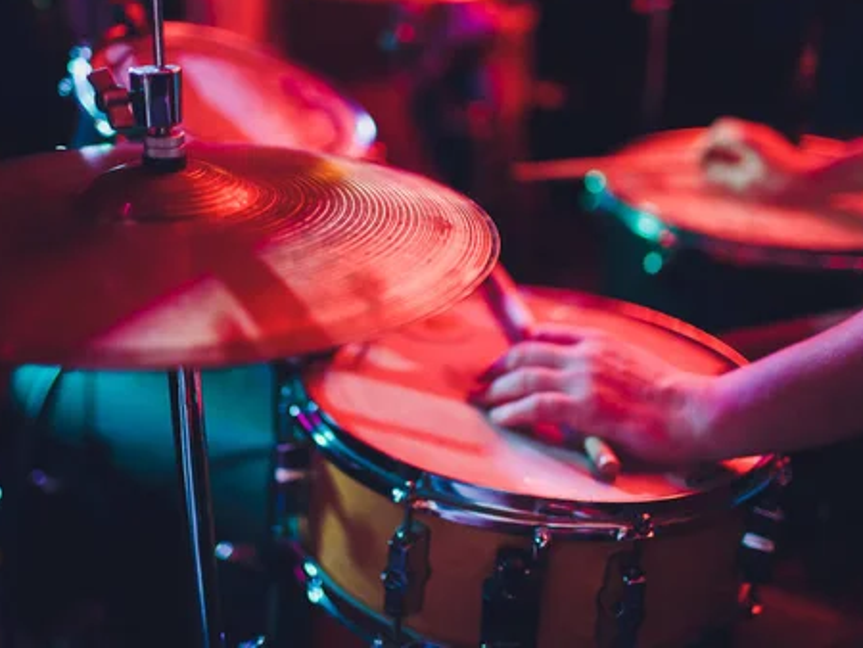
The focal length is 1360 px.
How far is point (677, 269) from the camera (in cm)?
143.4
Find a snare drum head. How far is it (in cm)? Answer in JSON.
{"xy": [461, 436], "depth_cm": 102.6}
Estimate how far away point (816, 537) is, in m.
1.627
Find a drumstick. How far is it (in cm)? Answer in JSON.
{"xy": [518, 332], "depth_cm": 114.2}
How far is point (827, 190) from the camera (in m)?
1.416
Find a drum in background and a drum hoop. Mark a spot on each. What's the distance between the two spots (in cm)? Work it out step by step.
Drum in background: pixel (754, 240), depth ~ 135.9 cm
Drum hoop: pixel (513, 503), depth ~ 95.2 cm
Difference across the image ~ 33.4 cm
Depth difference = 135.9 - 95.2 = 40.7 cm
Distance = sqrt(difference across the image**2 + depth difference**2) = sqrt(33.4**2 + 40.7**2) = 52.7 cm
